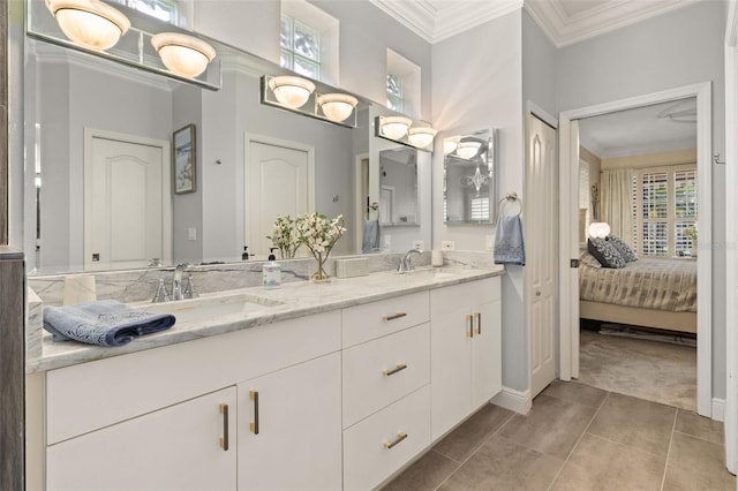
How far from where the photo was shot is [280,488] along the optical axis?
1.23 m

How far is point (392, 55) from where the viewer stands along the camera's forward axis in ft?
8.79

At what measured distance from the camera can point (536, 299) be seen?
8.79 ft

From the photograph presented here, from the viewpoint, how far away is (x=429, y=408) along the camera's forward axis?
6.13 ft

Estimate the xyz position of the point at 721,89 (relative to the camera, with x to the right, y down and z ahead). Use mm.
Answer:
(2180, -967, 2346)

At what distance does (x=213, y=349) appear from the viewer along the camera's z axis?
106 cm

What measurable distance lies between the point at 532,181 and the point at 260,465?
2.33 meters

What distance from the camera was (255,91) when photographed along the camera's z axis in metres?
1.90

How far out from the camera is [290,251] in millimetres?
2049

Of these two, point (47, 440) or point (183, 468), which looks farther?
point (183, 468)

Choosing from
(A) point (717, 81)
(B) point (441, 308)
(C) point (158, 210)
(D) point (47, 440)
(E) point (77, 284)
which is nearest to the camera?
(D) point (47, 440)

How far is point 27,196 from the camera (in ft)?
4.16

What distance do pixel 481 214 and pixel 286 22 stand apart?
1.70m

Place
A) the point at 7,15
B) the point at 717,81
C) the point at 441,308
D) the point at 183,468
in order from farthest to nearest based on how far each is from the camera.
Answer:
1. the point at 717,81
2. the point at 441,308
3. the point at 183,468
4. the point at 7,15

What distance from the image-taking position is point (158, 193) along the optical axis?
1.58 meters

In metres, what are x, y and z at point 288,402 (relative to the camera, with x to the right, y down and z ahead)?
(-0.26, 0.52, 1.24)

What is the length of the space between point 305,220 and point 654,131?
6148mm

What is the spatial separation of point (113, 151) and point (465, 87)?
2279 mm

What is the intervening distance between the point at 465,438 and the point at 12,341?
224 centimetres

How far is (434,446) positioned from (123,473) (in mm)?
1642

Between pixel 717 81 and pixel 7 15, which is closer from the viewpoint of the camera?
pixel 7 15

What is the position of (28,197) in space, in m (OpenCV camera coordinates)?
(-1.14, -0.16, 1.27)

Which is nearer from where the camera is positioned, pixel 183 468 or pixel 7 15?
pixel 7 15
